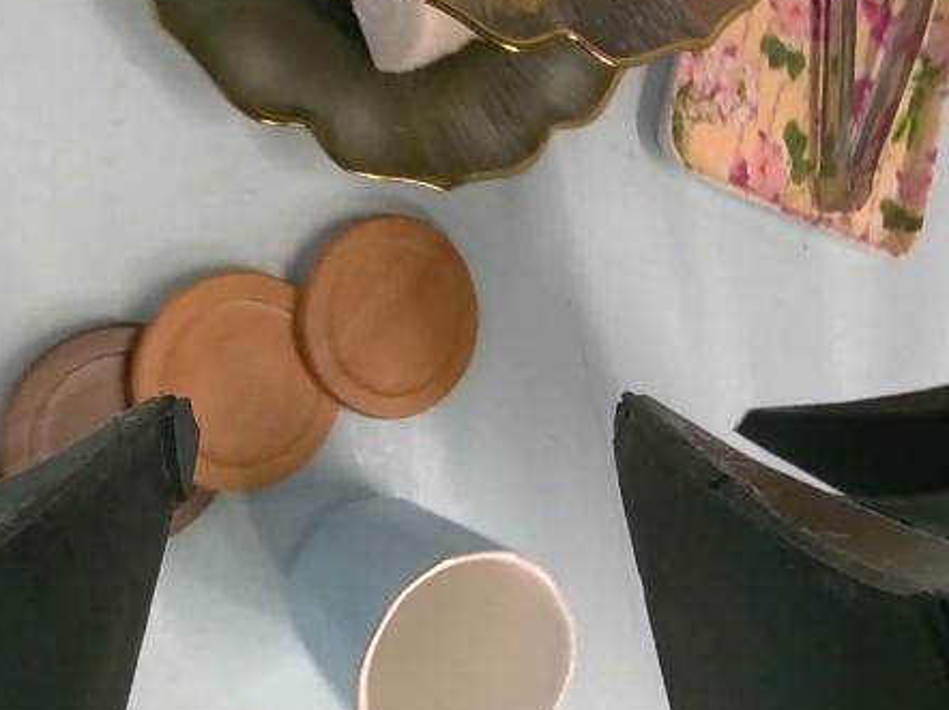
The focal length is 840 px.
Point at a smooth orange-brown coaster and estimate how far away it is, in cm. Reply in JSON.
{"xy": [387, 305], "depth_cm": 37.8}
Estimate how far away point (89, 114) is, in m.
0.325
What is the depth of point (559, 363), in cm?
42.6
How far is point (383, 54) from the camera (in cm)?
35.3
